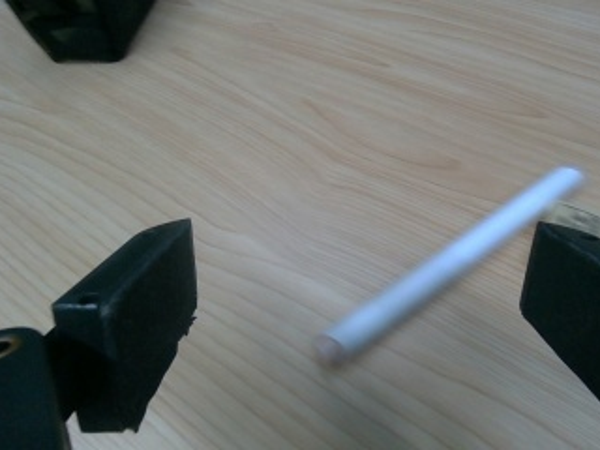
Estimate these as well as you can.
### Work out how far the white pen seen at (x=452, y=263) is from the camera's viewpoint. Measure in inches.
6.3 inches.

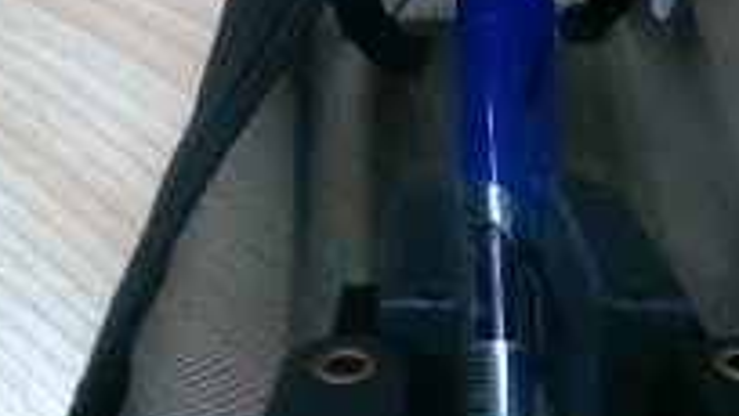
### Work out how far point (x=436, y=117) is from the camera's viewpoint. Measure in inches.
6.6 inches.

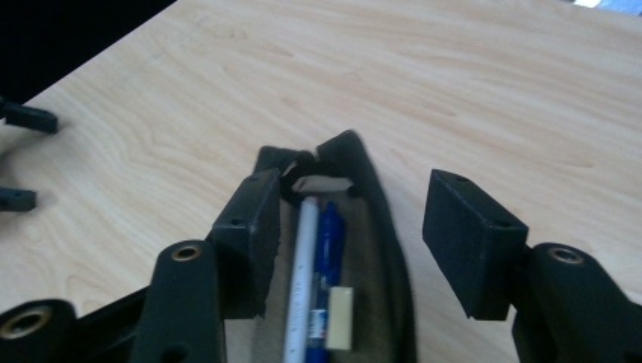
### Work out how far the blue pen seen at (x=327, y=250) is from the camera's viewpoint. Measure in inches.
8.4 inches.

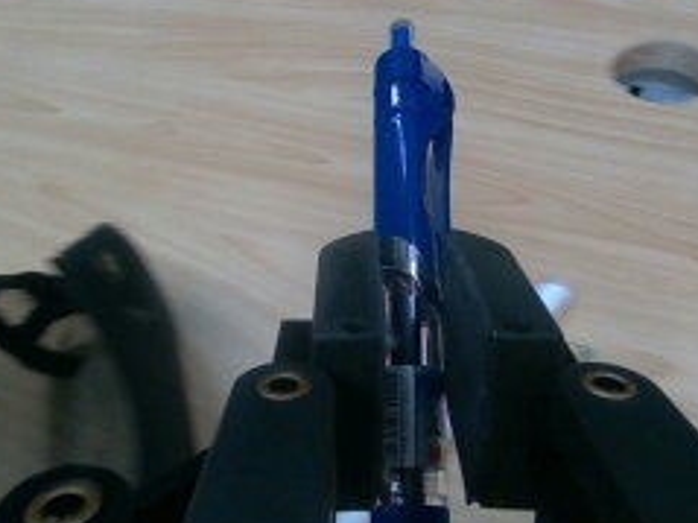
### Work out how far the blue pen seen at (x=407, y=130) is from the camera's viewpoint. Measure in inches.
4.7 inches.

